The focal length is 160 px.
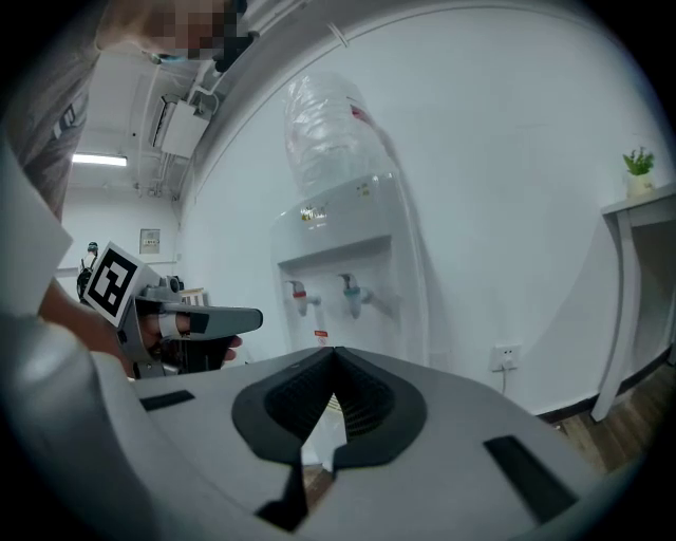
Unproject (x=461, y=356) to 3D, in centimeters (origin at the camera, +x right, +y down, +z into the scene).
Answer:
(38.1, 27.3, 38.1)

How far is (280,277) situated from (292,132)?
1.375 ft

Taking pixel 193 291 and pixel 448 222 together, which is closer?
pixel 448 222

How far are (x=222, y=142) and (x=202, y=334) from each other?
2.38m

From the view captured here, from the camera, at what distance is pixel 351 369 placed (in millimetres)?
83

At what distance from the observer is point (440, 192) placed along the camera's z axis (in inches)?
15.75

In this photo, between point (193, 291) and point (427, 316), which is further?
point (193, 291)

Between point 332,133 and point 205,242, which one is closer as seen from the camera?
point 332,133

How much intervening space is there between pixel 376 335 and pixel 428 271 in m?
0.29

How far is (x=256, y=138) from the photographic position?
91.9 centimetres

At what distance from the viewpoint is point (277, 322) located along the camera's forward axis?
2.661 feet

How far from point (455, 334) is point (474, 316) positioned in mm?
78

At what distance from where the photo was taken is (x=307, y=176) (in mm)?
369

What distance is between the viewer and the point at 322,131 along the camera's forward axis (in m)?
0.32

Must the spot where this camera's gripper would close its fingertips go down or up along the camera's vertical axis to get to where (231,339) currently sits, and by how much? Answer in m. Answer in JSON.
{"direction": "down", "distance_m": 0.028}

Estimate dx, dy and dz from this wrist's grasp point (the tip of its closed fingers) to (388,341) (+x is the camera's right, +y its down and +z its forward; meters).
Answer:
(0.093, 0.072, 0.143)

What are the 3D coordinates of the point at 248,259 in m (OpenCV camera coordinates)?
(-0.566, -0.057, 0.936)

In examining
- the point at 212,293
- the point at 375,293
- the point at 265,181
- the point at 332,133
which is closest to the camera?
the point at 375,293

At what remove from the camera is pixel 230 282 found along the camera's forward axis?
1102mm

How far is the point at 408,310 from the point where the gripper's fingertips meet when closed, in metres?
0.15

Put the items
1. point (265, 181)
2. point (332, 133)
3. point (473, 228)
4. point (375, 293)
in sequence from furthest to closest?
1. point (265, 181)
2. point (473, 228)
3. point (332, 133)
4. point (375, 293)

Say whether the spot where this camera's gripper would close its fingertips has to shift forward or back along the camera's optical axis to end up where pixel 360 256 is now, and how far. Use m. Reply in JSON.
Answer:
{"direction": "forward", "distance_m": 0.163}

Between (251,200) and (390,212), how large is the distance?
3.314 ft

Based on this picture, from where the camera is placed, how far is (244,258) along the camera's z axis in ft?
3.17

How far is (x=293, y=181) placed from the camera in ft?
2.33

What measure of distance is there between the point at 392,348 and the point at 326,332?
13.7 centimetres

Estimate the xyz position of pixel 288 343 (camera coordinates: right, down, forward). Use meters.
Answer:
(-0.113, 0.176, 0.340)
